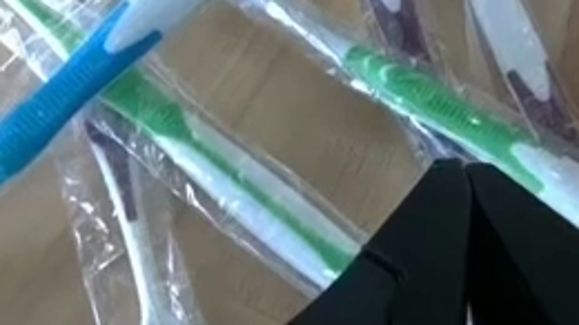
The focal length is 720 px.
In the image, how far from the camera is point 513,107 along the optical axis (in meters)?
0.184

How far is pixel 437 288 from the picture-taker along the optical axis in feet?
0.223

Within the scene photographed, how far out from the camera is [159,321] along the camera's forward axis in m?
0.159

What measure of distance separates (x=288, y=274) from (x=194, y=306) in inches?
0.85

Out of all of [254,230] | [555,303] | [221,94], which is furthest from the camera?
[221,94]

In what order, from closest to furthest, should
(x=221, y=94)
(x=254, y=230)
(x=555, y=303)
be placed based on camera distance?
(x=555, y=303) < (x=254, y=230) < (x=221, y=94)

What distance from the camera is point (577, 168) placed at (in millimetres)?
166

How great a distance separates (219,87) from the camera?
198mm

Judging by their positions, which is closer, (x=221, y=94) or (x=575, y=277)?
(x=575, y=277)

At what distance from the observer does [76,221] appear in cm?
18.3

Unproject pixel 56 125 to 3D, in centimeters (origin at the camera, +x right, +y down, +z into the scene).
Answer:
(-5.3, -0.9, 17.5)

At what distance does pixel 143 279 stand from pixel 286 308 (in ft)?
0.107

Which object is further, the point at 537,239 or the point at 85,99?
the point at 85,99

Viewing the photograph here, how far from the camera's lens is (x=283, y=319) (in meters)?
0.170

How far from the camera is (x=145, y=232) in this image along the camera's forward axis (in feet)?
0.548

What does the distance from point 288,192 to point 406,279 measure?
0.343 feet

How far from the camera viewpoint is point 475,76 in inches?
7.53

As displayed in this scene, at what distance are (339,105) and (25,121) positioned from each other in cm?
7.6

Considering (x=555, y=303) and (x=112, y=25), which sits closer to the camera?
(x=555, y=303)

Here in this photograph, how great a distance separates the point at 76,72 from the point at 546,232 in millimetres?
125

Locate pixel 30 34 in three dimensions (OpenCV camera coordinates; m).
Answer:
(-0.062, -0.031, 0.183)

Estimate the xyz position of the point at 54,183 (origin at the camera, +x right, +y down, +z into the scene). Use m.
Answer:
(-0.057, 0.005, 0.190)
